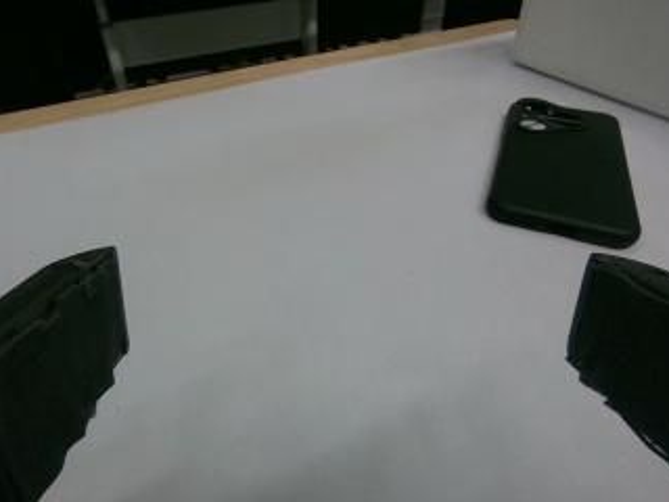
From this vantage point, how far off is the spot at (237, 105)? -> It's 0.375 m away.
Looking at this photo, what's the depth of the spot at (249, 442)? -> Approximately 0.156 m.
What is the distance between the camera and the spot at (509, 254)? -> The camera is 0.240 m from the spot at (509, 254).
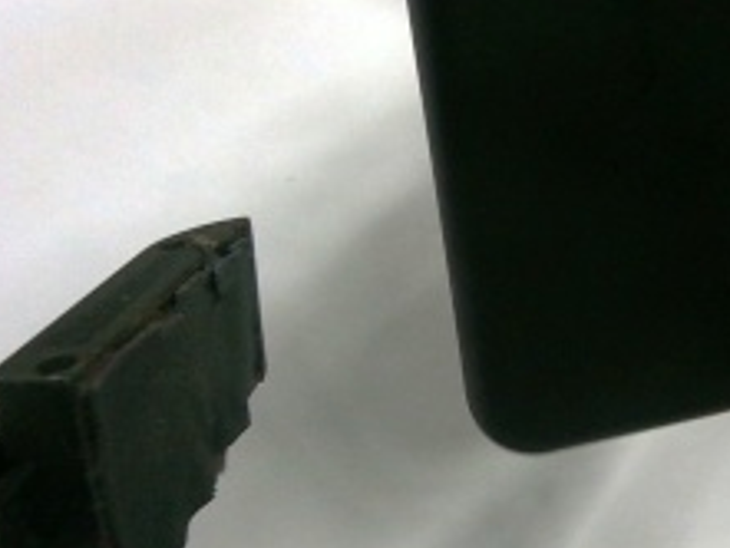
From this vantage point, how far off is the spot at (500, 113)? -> It's 0.096 m away.
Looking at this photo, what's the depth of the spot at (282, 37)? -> Approximately 0.294 m.
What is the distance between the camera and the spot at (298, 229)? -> The camera is 0.233 m from the spot at (298, 229).
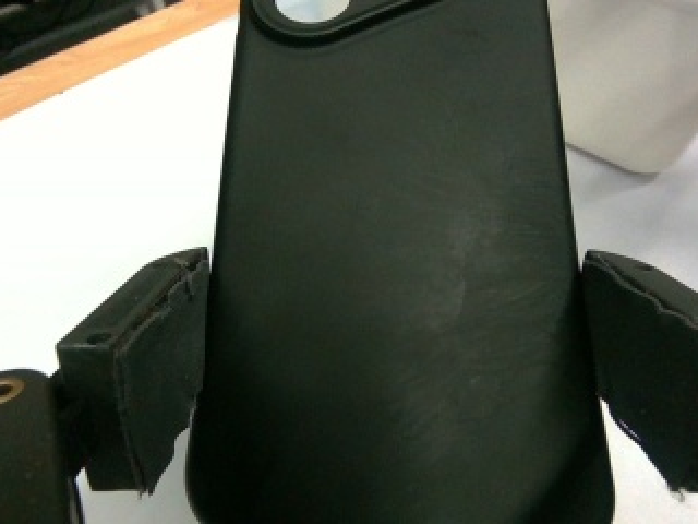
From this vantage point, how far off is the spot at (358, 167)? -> It's 0.090 m away.
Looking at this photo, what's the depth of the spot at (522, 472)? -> Approximately 0.076 m.
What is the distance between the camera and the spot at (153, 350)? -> The camera is 0.069 m from the spot at (153, 350).
